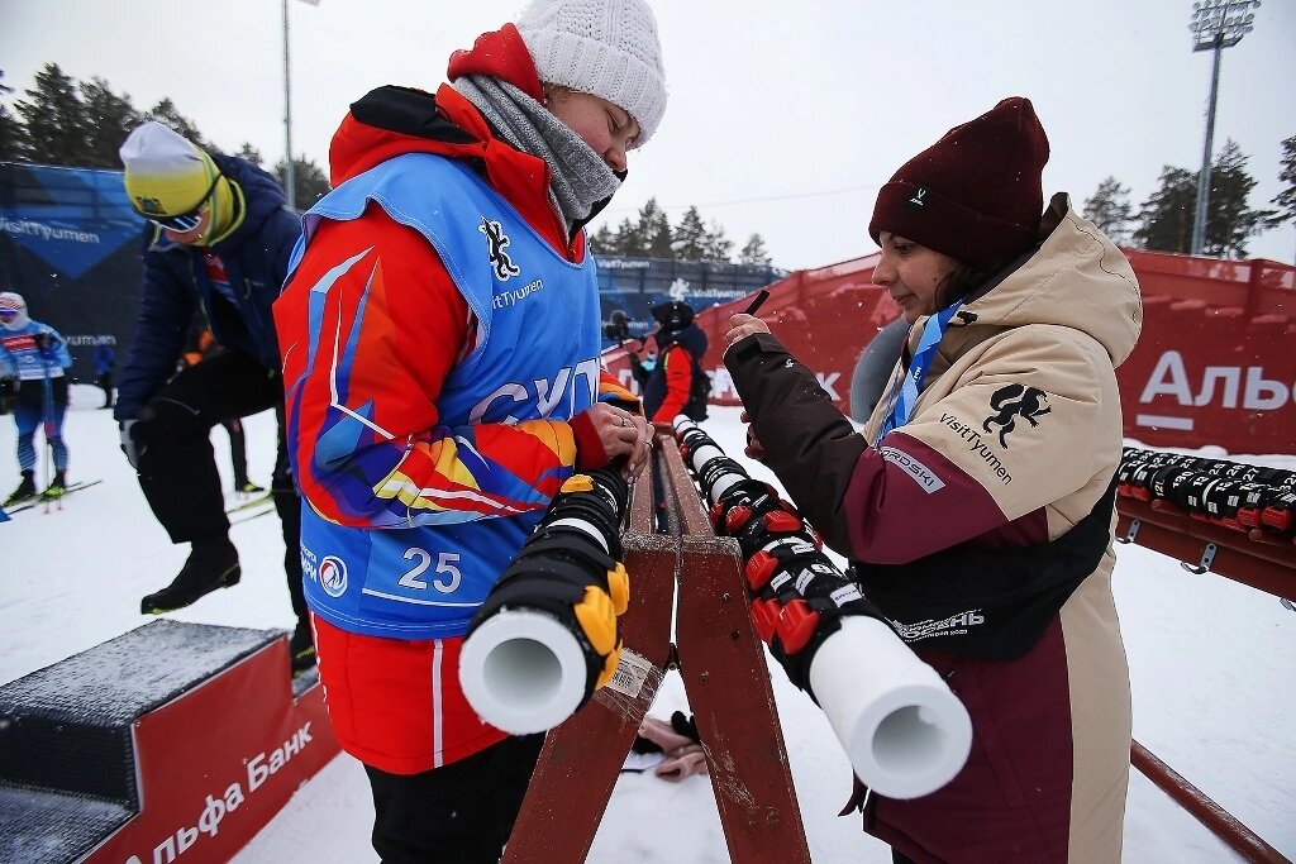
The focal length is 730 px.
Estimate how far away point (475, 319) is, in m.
1.011
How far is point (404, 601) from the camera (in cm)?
104.7
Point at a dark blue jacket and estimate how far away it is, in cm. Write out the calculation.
Position in the image: (194, 287)
Endpoints: (115, 415), (281, 190)
Span in pixels = √((281 − 115)² + (415 − 190)²) = 280 px
Physical span ≈ 70.8 cm
Distance = focal length × physical span ÷ span in pixels = 730 × 70.8 ÷ 280 = 184.6 cm
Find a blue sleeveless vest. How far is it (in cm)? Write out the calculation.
Position in the image: (475, 390)
Endpoints: (409, 635), (498, 196)
Span in pixels = √((498 − 409)² + (635 − 196)²) = 448 px
Physical span ≈ 64.4 cm
Distance = focal length × physical span ÷ span in pixels = 730 × 64.4 ÷ 448 = 104.9 cm
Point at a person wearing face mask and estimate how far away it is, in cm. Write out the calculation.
Position in the image: (233, 295)
Endpoints: (182, 137), (295, 664)
Span in pixels = √((295 − 182)² + (664 − 137)²) = 539 px
Physical span ≈ 137.4 cm
Distance = focal length × physical span ÷ span in pixels = 730 × 137.4 ÷ 539 = 186.1 cm
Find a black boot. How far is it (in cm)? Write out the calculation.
Position in the image: (198, 576)
Endpoints: (146, 614), (236, 549)
Span in pixels = √((236 − 146)² + (614 − 549)²) = 111 px
Physical span ≈ 30.1 cm
Distance = focal length × physical span ÷ span in pixels = 730 × 30.1 ÷ 111 = 198.0 cm
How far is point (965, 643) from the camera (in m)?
1.068
